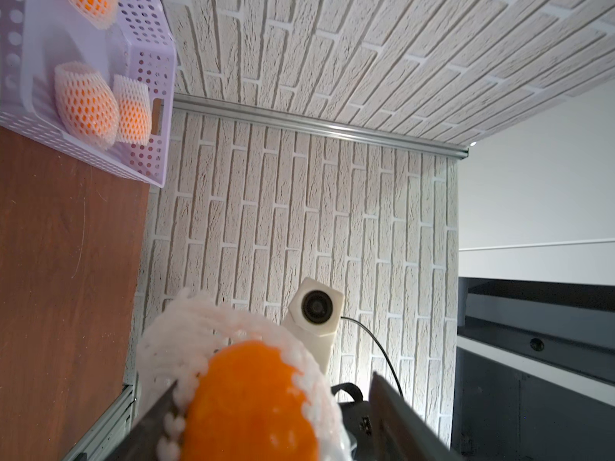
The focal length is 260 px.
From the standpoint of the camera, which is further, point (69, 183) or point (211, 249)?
point (211, 249)

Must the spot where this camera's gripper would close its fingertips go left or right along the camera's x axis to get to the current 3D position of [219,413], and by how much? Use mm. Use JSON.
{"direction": "left", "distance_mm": 18}

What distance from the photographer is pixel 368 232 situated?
0.80 metres

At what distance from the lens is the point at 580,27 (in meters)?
0.48

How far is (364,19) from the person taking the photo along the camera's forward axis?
0.47 meters

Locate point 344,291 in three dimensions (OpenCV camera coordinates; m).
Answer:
(0.101, 0.167, 0.761)

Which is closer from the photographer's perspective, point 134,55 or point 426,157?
point 134,55

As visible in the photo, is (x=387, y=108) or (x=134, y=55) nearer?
(x=134, y=55)

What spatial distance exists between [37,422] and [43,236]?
23.2 cm

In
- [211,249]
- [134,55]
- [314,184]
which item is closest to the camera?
[134,55]

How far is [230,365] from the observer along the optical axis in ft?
0.29

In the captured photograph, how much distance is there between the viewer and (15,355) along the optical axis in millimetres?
258

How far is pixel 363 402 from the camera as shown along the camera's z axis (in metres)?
0.23

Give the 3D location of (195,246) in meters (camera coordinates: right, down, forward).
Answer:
(-0.306, 0.041, 0.671)

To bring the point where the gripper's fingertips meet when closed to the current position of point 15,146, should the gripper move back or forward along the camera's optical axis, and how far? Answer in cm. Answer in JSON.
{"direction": "forward", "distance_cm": 14.9}

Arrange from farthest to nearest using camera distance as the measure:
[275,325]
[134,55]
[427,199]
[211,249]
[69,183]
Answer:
1. [427,199]
2. [211,249]
3. [134,55]
4. [69,183]
5. [275,325]

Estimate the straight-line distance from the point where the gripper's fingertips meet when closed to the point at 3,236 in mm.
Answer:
338

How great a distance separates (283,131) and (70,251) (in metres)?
0.58

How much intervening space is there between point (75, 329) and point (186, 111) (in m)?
0.57

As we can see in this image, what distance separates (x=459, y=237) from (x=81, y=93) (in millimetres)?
961

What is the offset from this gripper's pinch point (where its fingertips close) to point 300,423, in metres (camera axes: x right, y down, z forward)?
(0.007, 0.007, -0.009)

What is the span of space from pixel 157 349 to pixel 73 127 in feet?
1.15

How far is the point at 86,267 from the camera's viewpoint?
0.38 m

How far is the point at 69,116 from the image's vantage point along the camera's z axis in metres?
0.29

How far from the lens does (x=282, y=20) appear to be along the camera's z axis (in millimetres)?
476

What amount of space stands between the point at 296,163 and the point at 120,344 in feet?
2.00

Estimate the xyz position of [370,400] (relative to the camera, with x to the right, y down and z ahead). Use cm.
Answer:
(2.2, 5.7, 9.3)
